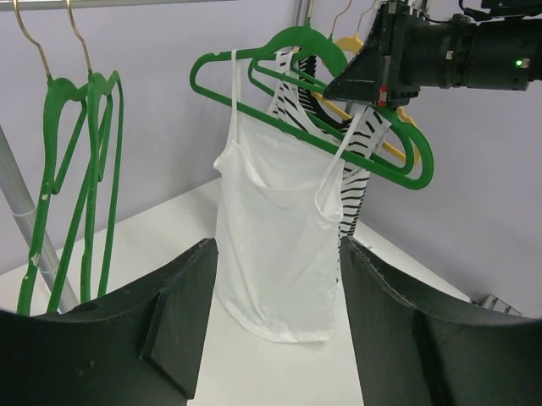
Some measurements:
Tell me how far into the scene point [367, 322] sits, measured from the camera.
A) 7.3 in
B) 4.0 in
B) 4.0 in

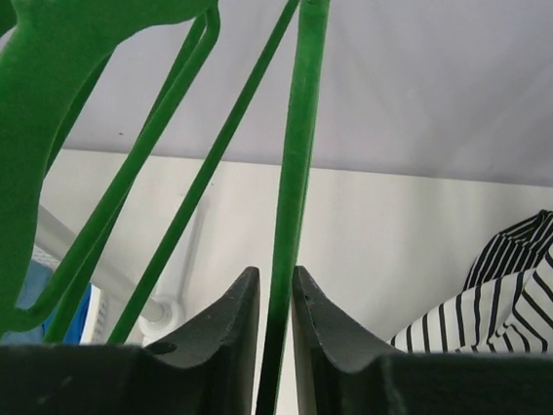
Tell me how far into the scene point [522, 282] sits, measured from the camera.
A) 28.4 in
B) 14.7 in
B) 14.7 in

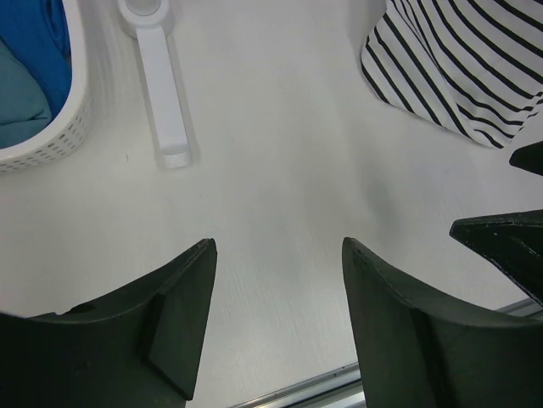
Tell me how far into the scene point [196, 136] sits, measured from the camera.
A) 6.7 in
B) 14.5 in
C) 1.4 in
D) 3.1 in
B) 14.5 in

